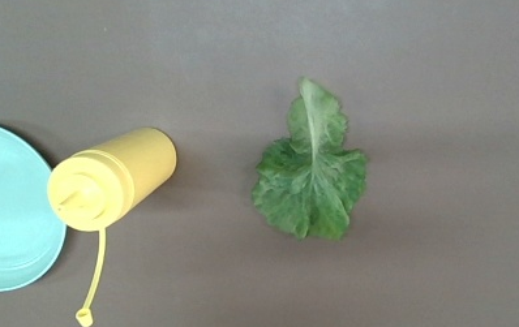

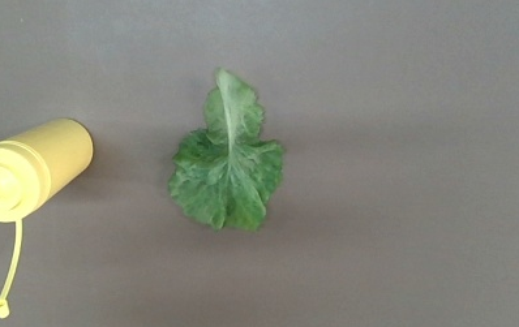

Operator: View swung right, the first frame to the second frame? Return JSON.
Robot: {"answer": "yes"}
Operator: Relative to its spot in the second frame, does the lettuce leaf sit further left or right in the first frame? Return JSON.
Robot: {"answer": "right"}
